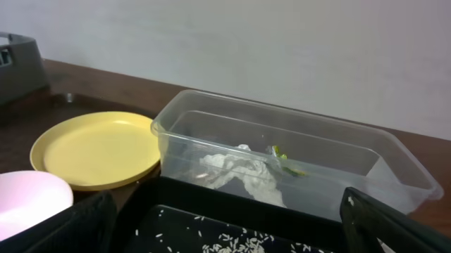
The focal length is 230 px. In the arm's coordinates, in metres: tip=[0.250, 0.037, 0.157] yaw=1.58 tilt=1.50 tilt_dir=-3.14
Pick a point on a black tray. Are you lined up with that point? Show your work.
Black tray: at (168, 201)
Going straight down, the gripper lands: below the image
Error right in the image ≈ -0.054 m
Error up in the image ≈ 0.134 m
Image right, in the arm's axes = (cos(yaw), sin(yaw)) = (cos(1.58), sin(1.58)) = (-0.009, 1.000)
Image up, in the arm's axes = (-sin(yaw), cos(yaw)) = (-1.000, -0.009)
Move = error right × image right + error up × image up = -0.054 × (-0.009, 1.000) + 0.134 × (-1.000, -0.009) = (-0.134, -0.055) m
Target = tip + move = (0.250, 0.037) + (-0.134, -0.055) = (0.116, -0.018) m
Distance to move = √((-0.134)² + (-0.055)²) = 0.145 m
Lined up (within 0.02 m)? 0.145 ≥ 0.02, so no
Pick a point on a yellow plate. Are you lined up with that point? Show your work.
Yellow plate: at (97, 150)
Going straight down, the gripper lands: below the image
Error right in the image ≈ -0.182 m
Error up in the image ≈ 0.222 m
Image right, in the arm's axes = (cos(yaw), sin(yaw)) = (cos(1.58), sin(1.58)) = (-0.009, 1.000)
Image up, in the arm's axes = (-sin(yaw), cos(yaw)) = (-1.000, -0.009)
Move = error right × image right + error up × image up = -0.182 × (-0.009, 1.000) + 0.222 × (-1.000, -0.009) = (-0.220, -0.184) m
Target = tip + move = (0.250, 0.037) + (-0.220, -0.184) = (0.030, -0.147) m
Distance to move = √((-0.220)² + (-0.184)²) = 0.287 m
Lined up (within 0.02 m)? 0.287 ≥ 0.02, so no
